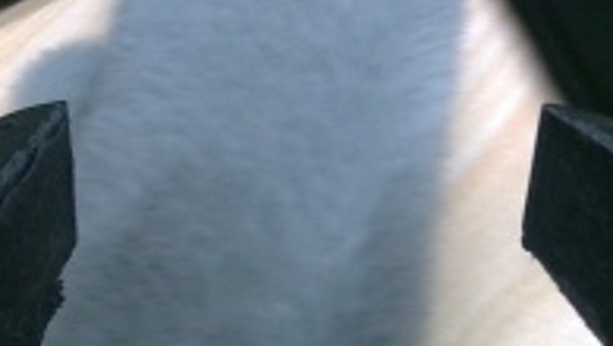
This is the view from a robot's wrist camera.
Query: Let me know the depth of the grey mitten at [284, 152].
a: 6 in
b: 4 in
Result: a
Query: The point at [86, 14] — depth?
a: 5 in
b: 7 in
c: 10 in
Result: b
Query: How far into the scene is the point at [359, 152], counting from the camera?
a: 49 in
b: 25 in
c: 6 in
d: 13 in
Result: c
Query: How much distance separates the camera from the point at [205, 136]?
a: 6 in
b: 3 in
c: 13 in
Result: a
